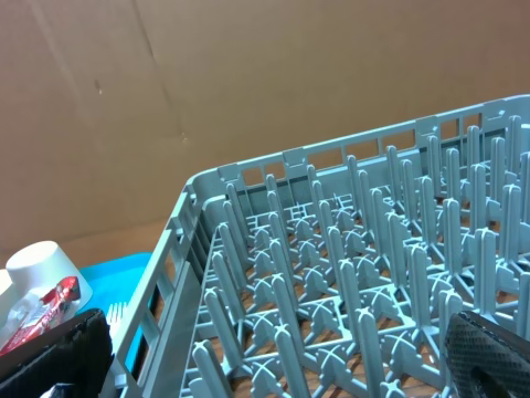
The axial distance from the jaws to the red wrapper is 21.8 cm.
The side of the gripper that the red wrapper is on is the left.
